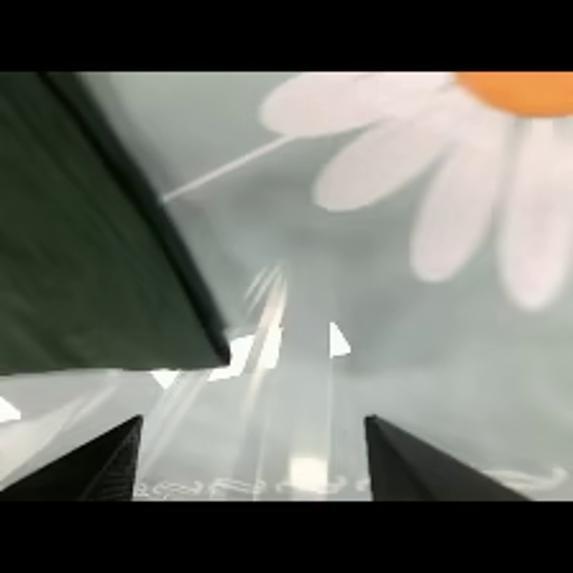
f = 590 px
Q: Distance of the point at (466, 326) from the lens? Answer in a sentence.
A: From the lens, the point at (466, 326) is about 16.5 centimeters away.
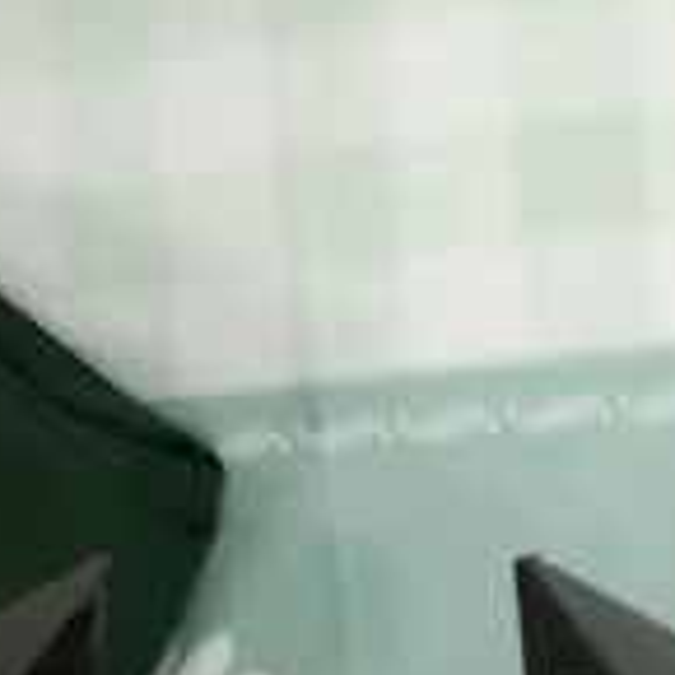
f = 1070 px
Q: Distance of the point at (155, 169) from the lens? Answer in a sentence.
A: From the lens, the point at (155, 169) is about 37.6 centimeters away.
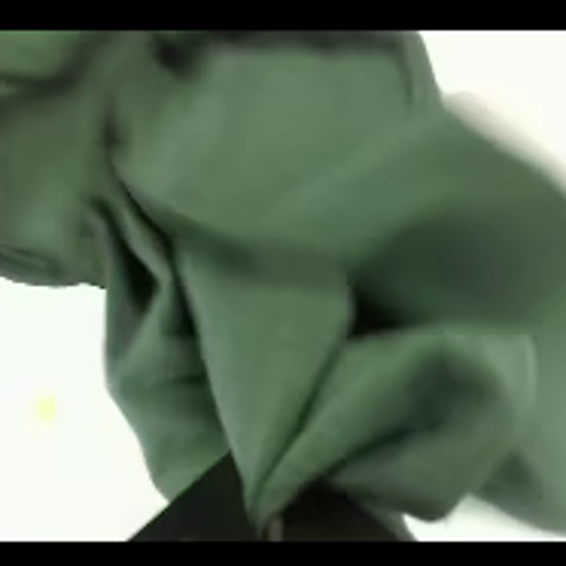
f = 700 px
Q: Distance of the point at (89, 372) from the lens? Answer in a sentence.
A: From the lens, the point at (89, 372) is about 56.3 centimeters away.
